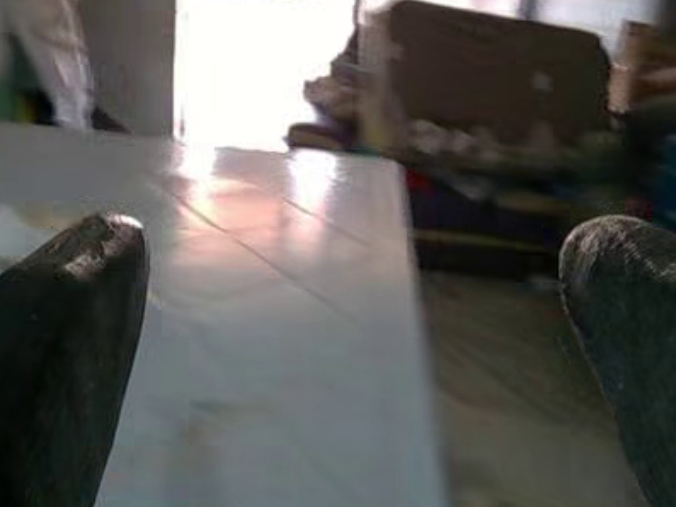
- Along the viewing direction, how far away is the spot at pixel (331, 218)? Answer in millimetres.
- 679 mm.
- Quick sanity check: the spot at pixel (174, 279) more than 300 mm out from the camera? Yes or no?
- Yes.
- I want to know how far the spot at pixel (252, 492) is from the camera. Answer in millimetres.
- 301 mm.
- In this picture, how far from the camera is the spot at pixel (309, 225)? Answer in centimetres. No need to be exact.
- 65 cm.
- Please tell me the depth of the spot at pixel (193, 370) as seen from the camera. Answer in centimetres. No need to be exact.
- 39 cm.
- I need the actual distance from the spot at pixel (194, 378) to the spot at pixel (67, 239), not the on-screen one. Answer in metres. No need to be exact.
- 0.30 m.
